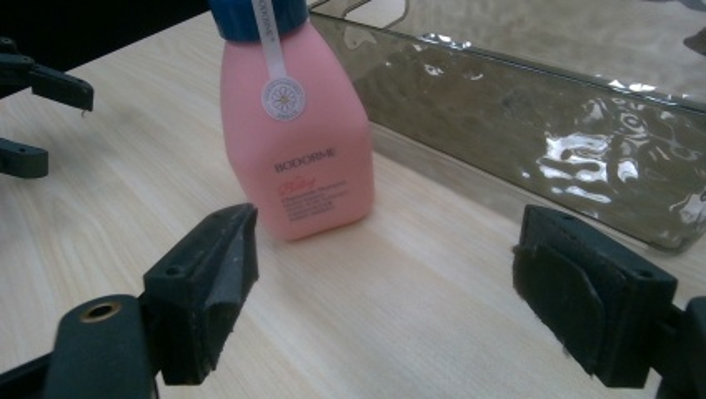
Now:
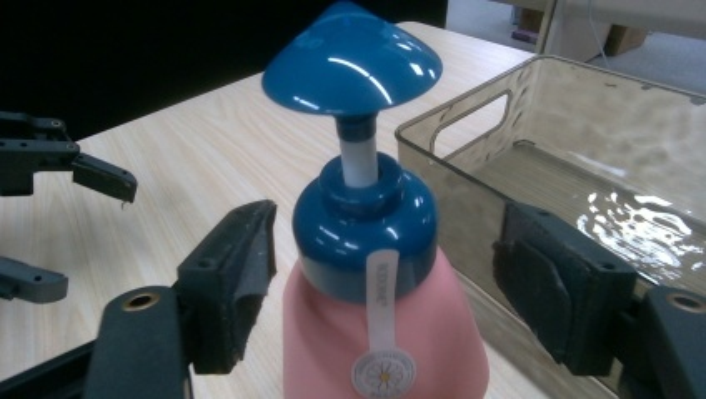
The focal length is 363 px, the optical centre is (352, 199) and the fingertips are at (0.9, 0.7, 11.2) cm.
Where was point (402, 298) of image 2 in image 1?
[284, 37]
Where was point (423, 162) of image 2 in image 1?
[334, 28]
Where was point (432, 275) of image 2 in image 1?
[304, 30]
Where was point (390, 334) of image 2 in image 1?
[281, 65]
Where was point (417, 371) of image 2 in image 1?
[305, 96]
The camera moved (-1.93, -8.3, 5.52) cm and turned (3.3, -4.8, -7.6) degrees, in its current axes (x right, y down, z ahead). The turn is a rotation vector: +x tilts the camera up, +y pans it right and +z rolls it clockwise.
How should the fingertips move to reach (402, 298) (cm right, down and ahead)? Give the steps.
Match in image 1: (284, 37)
Lens distortion: small
Without the rotation = (284, 37) rotated by (-3.3, 4.8, 7.6) degrees = (336, 58)
Disparity in y = 58 - 298 = -240 px
Pixels from centre = 58 - 199 = -141 px
Depth = (focal length * move down - pixels from centre * move ahead) / disparity = (363 * (-8.3) - (-141) * 5.52) / (-240) = (-3012.9 - (-778.32)) / (-240) = -2234.58 / (-240) = 9.3 cm
Right of the camera = (x - centre x) * depth / focal length = (402 - 352) * 9.3 / 363 = 1.3 cm
Down from the camera = (y - centre y) * depth / focal length = (298 - 199) * 9.3 / 363 = 2.5 cm
From the fingertips = (right, down, depth) - fingertips = (1.3, 2.5, 9.3) - (0.9, 0.7, 11.2) = (0.4, 1.8, -1.9) cm
Between the fingers? maybe
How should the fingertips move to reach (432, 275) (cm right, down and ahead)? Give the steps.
Match in image 1: (304, 30)
Lens distortion: small
Without the rotation = (304, 30) rotated by (-3.3, 4.8, 7.6) degrees = (356, 53)
Disparity in y = 53 - 275 = -222 px
Pixels from centre = 53 - 199 = -146 px
Depth = (focal length * move down - pixels from centre * move ahead) / disparity = (363 * (-8.3) - (-146) * 5.52) / (-222) = (-3012.9 - (-805.92)) / (-222) = -2206.98 / (-222) = 9.9 cm
Right of the camera = (x - centre x) * depth / focal length = (432 - 352) * 9.9 / 363 = 2.2 cm
Down from the camera = (y - centre y) * depth / focal length = (275 - 199) * 9.9 / 363 = 2.1 cm
From the fingertips = (right, down, depth) - fingertips = (2.2, 2.1, 9.9) - (0.9, 0.7, 11.2) = (1.3, 1.4, -1.3) cm
Between the fingers? yes
